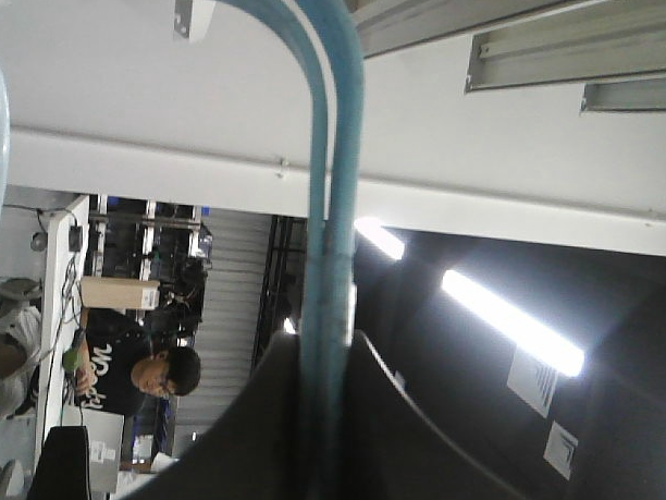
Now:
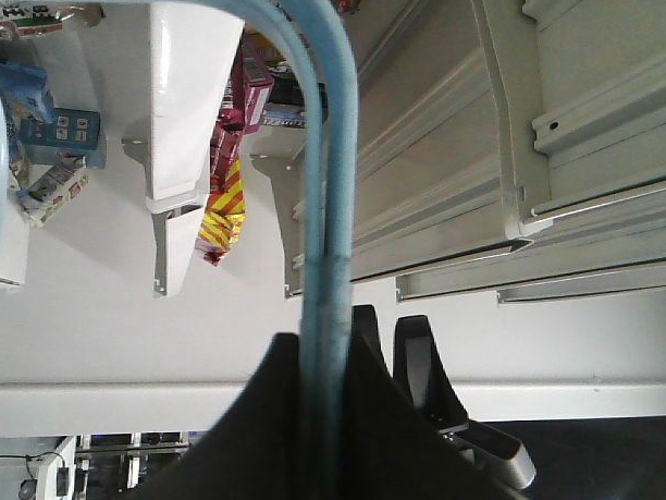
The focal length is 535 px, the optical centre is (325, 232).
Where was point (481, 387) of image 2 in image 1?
[527, 204]
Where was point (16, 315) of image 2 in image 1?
[10, 45]
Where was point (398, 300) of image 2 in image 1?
[466, 90]
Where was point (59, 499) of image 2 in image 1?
[72, 254]
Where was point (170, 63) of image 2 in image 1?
out of view
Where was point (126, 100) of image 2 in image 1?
out of view
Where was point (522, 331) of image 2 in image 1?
[589, 150]
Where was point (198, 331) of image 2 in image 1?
[223, 98]
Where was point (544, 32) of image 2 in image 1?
out of view
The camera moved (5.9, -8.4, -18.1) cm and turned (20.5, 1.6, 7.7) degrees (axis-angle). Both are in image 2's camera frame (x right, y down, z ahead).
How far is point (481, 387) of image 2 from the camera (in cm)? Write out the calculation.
Match in image 1: (527, 204)
Lens distortion: small
With the camera's turn undone = (527, 204) rotated by (-20.5, -1.6, -7.7) degrees = (525, 372)
Shift in x = 525 - 481 = 44 px
Pixels from centre = 525 - 325 = 200 px
Depth = (focal length × move right - pixels from centre × move ahead) / shift = (535 × 5.9 - 200 × (-18.1)) / 44 = (3156.5 - (-3620)) / 44 = 6776.5 / 44 = 154.0 cm
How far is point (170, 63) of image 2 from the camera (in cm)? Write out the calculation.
Match in image 1: out of view, so can't triangulate
Estimated depth ≈ 20.0 cm
